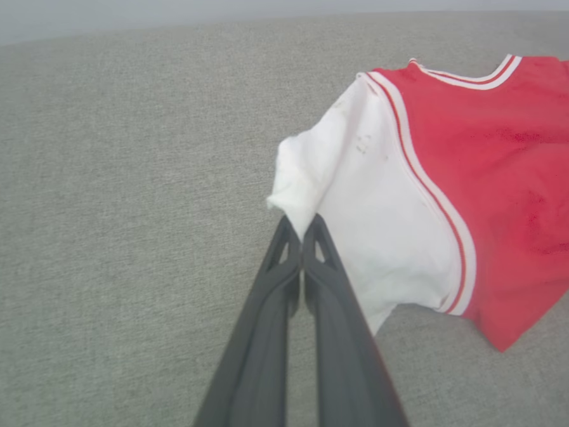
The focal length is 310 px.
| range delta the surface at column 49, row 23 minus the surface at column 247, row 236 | 22.5 cm |
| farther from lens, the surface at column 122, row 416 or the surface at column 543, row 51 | the surface at column 543, row 51 |
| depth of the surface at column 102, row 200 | 22.3 cm |
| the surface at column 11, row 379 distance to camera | 17.7 cm |
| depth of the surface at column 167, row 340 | 18.4 cm |
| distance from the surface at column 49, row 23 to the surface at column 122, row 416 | 52.0 cm |
